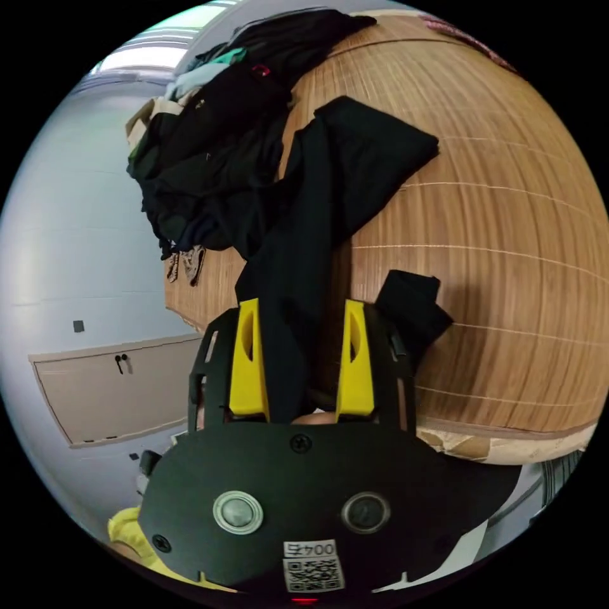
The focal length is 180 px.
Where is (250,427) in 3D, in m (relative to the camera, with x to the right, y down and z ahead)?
(-0.018, 0.038, 0.047)

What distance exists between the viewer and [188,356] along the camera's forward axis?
71.02 inches

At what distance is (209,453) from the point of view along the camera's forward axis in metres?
0.04

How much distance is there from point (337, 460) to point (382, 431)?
0.02 m

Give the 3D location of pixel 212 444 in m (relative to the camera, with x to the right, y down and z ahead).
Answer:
(-0.030, 0.043, 0.041)

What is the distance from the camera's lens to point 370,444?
4.3cm

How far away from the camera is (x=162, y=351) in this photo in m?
1.58

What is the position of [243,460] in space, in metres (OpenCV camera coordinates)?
(-0.018, 0.045, 0.039)

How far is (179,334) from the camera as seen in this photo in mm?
1793

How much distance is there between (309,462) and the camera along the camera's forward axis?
0.04 metres

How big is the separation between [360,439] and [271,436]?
27 mm

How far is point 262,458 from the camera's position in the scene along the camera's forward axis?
4.0cm

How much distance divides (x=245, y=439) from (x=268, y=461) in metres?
0.01

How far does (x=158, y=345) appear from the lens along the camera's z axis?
5.089 feet

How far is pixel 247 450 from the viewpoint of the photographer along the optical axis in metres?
0.04
